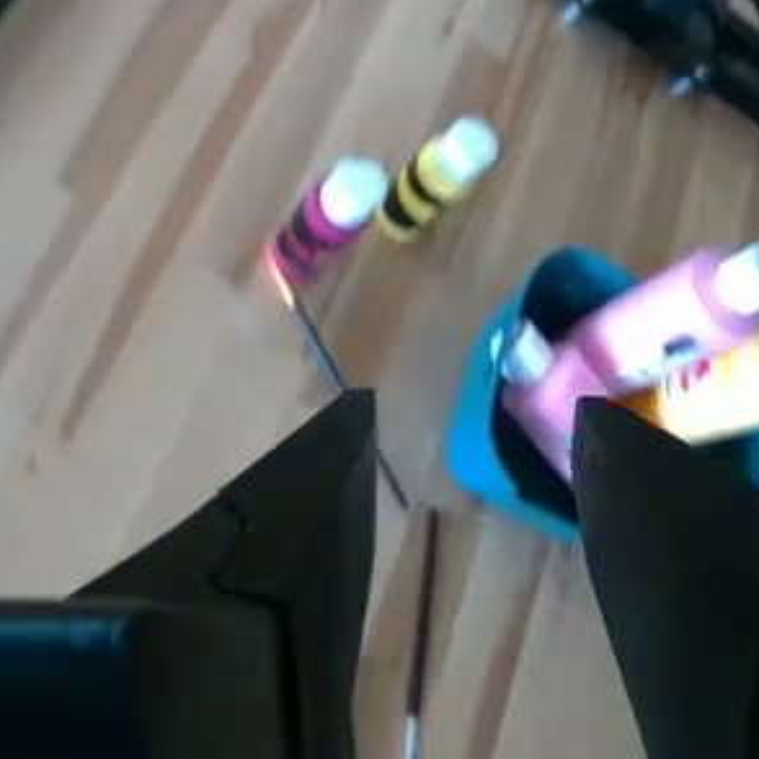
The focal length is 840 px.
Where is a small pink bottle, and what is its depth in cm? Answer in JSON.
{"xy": [551, 380], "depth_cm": 43.2}
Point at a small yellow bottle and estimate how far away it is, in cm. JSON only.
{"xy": [455, 161], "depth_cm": 43.4}
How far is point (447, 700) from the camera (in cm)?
43.7
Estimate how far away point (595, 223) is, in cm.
57.7
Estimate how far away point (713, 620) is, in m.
0.069
